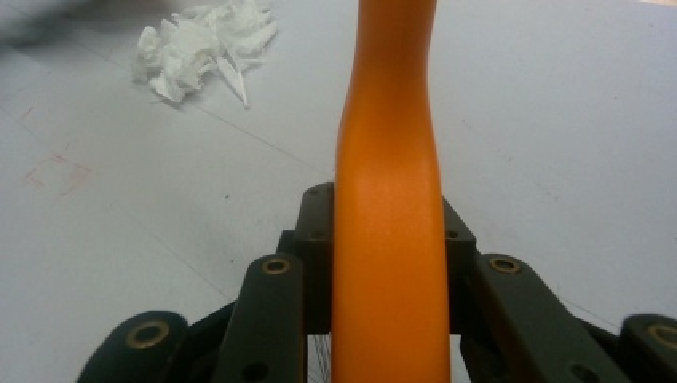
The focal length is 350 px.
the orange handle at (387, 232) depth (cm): 7.3
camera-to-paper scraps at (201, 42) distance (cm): 27.9
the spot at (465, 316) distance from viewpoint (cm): 7.7
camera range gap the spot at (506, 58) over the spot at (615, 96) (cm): 3.7
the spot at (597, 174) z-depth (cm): 20.0
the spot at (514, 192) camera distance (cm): 19.8
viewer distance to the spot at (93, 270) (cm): 19.4
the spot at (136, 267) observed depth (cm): 19.3
